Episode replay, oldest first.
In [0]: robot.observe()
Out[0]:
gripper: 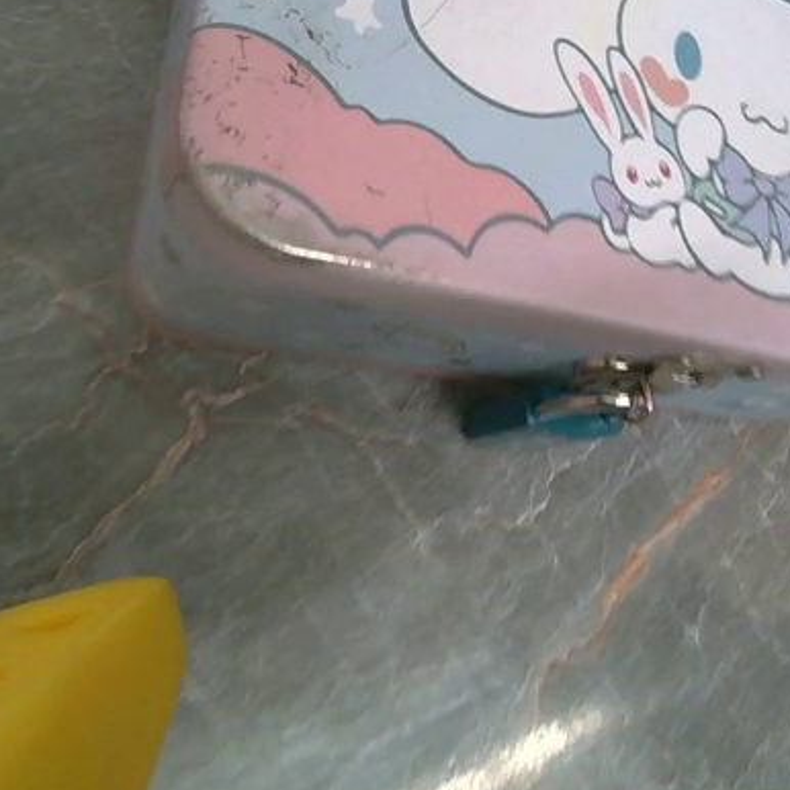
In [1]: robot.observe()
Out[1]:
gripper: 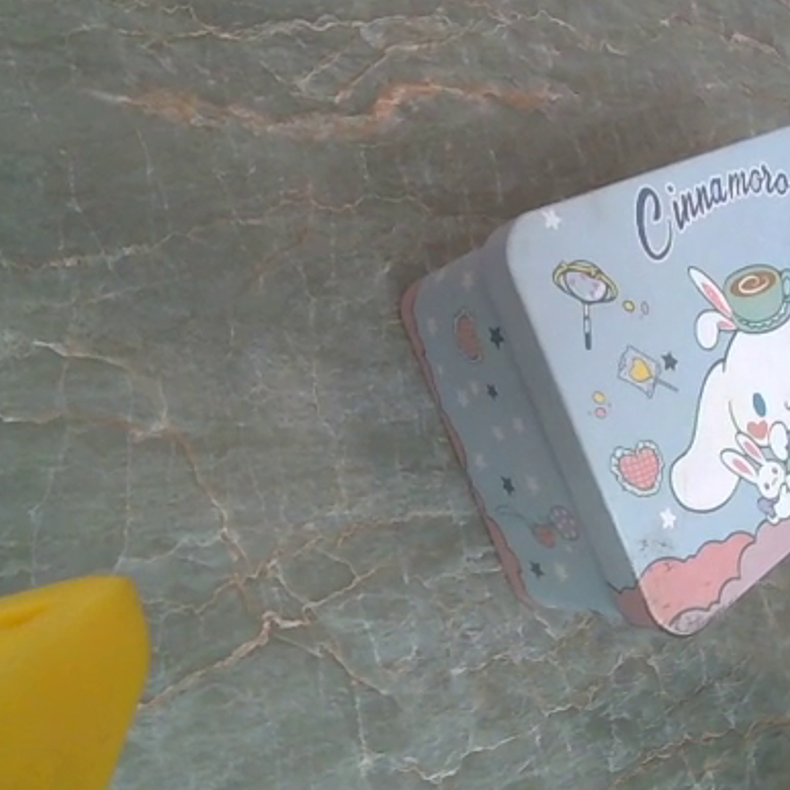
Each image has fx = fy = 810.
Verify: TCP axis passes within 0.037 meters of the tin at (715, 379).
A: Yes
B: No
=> B
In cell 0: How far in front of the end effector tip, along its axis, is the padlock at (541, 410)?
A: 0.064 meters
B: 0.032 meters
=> A
